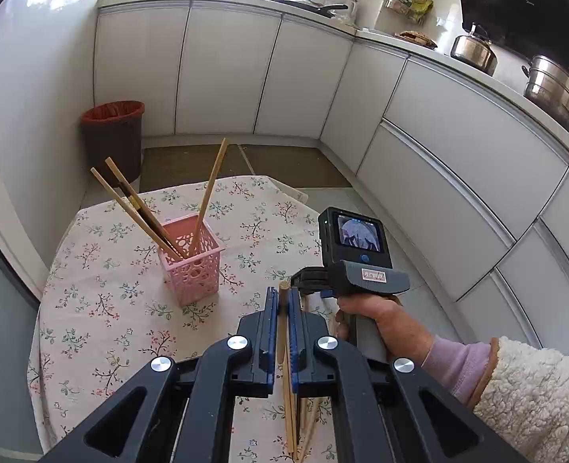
> please estimate depth for the point at (x=214, y=66)
860 mm
> Relative to the camera, is the point at (x=182, y=214) nearer than the point at (x=471, y=165)? Write 1 for yes and 0 for no.
1
> Now find how far the point at (x=471, y=165) is from the point at (x=231, y=205).
735 mm
> Estimate how far from the lens the point at (x=446, y=107) is.
633 mm
> please estimate depth for the point at (x=211, y=241)
305 mm
> Which is the more distant of the point at (x=231, y=205) and the point at (x=279, y=308)?
The point at (x=231, y=205)
> Quick check: how far is the point at (x=182, y=214) from the point at (x=214, y=66)?
809 mm
> Find the real distance, not the image one, between the point at (x=211, y=241) and the point at (x=279, y=308).
216 mm
